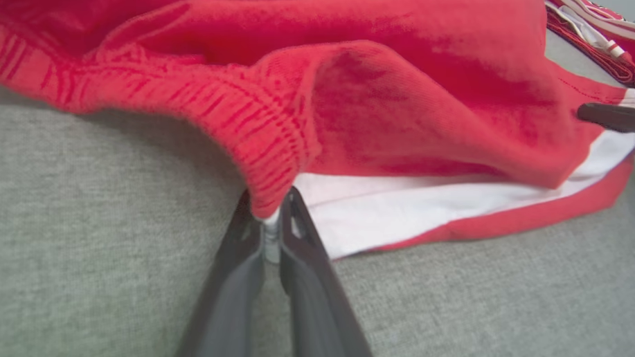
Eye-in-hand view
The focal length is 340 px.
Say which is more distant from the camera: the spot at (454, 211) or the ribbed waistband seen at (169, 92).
the spot at (454, 211)
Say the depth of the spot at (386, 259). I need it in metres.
0.114 m
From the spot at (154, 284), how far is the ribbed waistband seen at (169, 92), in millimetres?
50 mm
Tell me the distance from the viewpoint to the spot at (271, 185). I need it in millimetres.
85 mm
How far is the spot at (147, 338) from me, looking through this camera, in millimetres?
75 mm
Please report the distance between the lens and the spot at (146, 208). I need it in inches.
3.6 in
